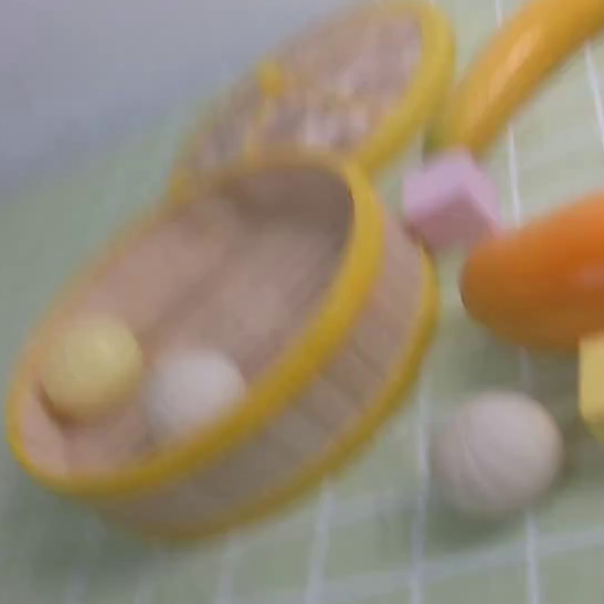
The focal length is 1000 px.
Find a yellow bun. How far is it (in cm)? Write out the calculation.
Location: (88, 379)
Opposite edges: (47, 398), (133, 335)
Span in pixels = √((133 - 47)² + (398 - 335)²) = 107 px
True span ≈ 5.5 cm
Distance from the camera = focal length × true span / span in pixels = 1000 × 5.5 / 107 = 51.4 cm
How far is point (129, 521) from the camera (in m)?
0.470
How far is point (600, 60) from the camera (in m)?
0.486
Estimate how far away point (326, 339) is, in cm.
40.8
